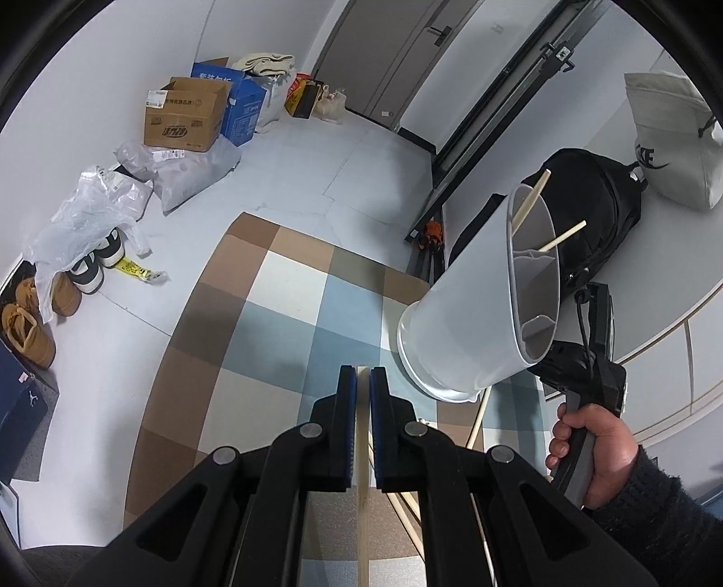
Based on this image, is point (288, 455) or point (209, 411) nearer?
point (288, 455)

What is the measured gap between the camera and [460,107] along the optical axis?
1689mm

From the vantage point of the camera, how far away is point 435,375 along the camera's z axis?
0.730ft

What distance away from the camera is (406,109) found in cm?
183.3

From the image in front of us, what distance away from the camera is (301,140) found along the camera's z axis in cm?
124.9

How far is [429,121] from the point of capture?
1865 mm

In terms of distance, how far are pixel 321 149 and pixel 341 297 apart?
1.311 metres

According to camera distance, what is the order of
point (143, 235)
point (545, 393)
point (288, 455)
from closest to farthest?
point (288, 455) → point (545, 393) → point (143, 235)

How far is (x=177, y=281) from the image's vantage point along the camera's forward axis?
604 millimetres

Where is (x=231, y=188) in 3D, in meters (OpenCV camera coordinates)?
(-0.462, -0.429, 0.855)

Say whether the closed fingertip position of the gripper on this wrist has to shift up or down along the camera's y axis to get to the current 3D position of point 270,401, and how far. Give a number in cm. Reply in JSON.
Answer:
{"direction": "down", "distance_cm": 3.2}

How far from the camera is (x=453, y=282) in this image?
19.7 centimetres

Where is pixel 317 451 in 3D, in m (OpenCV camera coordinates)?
(-0.012, 0.041, 0.072)

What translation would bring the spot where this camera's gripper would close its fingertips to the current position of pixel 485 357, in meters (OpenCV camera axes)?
(0.088, 0.000, 0.052)

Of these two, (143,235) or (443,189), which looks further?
(443,189)

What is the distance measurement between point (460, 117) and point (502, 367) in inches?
92.44

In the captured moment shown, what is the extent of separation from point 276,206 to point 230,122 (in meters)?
0.425

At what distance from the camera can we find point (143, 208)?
62.1 cm

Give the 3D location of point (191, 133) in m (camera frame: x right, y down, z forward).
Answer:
(-0.539, -0.557, 0.637)

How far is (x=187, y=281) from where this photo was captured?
0.616m

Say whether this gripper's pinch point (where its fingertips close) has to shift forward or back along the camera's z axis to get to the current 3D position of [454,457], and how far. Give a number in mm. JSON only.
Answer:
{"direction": "back", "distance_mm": 67}

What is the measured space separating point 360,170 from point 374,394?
1416 millimetres

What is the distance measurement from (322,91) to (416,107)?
2.791 ft

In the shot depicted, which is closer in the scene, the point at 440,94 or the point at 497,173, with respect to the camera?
the point at 497,173

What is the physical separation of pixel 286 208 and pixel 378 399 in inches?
37.48

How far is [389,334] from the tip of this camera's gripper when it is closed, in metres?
0.139

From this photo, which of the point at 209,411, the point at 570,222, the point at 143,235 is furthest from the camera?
the point at 143,235
